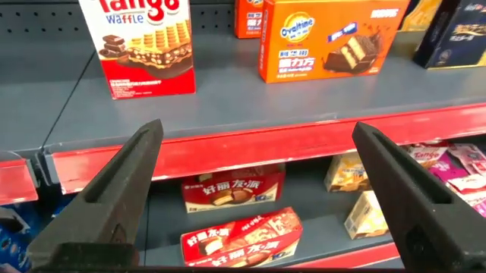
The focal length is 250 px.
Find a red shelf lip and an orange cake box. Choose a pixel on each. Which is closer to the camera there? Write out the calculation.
Red shelf lip: pixel (17, 186), depth ≈ 22.5 cm
Orange cake box: pixel (326, 39), depth ≈ 30.2 cm
Depths: 22.5 < 30.2
Answer: red shelf lip
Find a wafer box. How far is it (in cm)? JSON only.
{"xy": [139, 27], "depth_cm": 24.6}
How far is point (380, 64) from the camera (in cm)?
34.1
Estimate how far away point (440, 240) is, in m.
0.068
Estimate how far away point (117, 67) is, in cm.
26.6
